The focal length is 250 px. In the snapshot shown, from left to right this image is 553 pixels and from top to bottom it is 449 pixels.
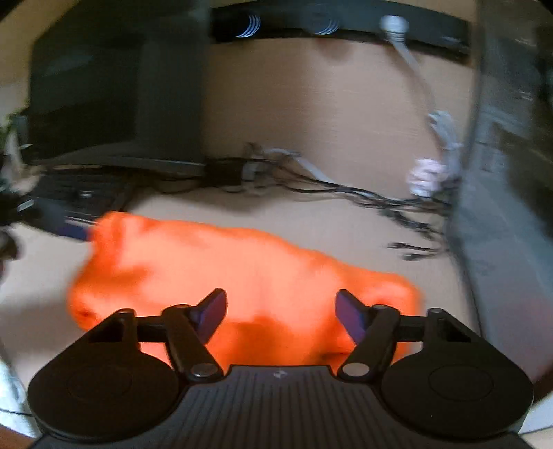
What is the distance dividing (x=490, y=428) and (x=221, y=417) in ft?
0.186

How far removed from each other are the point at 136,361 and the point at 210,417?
0.028 meters

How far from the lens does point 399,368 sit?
2.43 inches

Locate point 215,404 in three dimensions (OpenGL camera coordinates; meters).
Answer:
(-0.017, -0.032, -0.048)

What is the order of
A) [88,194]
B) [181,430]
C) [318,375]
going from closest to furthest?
[181,430]
[318,375]
[88,194]

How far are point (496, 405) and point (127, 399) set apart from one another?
0.274ft

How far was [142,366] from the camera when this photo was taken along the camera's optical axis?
0.057 m

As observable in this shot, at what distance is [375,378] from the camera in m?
0.062

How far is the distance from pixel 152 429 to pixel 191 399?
0.038 ft

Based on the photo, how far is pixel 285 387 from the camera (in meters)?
0.056

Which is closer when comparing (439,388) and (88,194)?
(439,388)

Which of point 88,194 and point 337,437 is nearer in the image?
point 337,437

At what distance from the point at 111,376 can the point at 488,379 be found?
0.095 m

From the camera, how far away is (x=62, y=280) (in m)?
0.268

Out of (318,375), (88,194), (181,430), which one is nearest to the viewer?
(181,430)

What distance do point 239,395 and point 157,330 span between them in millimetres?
51

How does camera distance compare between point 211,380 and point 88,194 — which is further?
point 88,194

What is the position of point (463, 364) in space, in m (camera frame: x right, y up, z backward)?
(0.044, -0.031, -0.060)

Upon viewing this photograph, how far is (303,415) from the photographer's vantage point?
0.048 meters

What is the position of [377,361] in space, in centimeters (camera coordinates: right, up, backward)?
(2.1, -3.0, -6.7)

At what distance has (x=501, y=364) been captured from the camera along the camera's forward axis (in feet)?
0.186

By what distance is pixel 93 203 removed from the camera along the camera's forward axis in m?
0.417

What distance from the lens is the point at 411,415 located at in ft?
0.151
